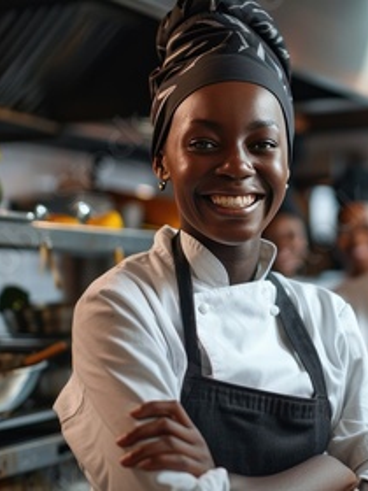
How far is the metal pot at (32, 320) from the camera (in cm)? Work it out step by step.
Opposite edges: (1, 315), (72, 315)
True span ≈ 15.5 cm
Span in the image = 72 − 1 = 71 px
Focal length ≈ 840 px
Distance from the camera = focal length × true span / span in the image = 840 × 15.5 / 71 = 183.4 cm
